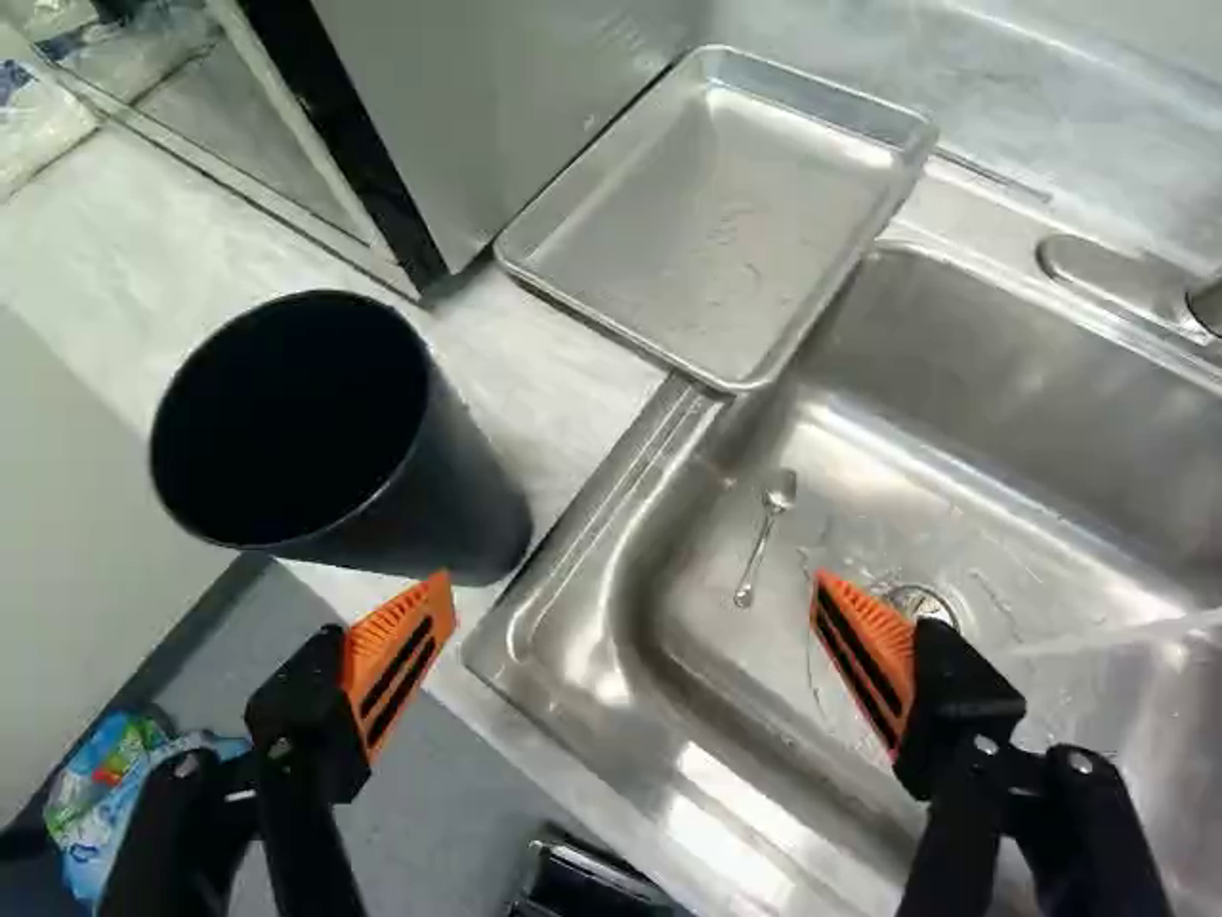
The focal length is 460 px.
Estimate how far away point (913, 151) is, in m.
0.38
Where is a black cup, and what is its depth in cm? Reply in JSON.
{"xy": [316, 438], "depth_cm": 21.0}
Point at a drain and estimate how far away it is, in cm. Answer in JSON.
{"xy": [919, 602], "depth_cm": 48.4}
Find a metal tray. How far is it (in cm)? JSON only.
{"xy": [715, 218], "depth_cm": 38.3}
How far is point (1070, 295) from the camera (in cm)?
34.7
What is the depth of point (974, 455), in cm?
48.1
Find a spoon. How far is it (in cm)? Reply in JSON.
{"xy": [778, 497], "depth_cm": 51.1}
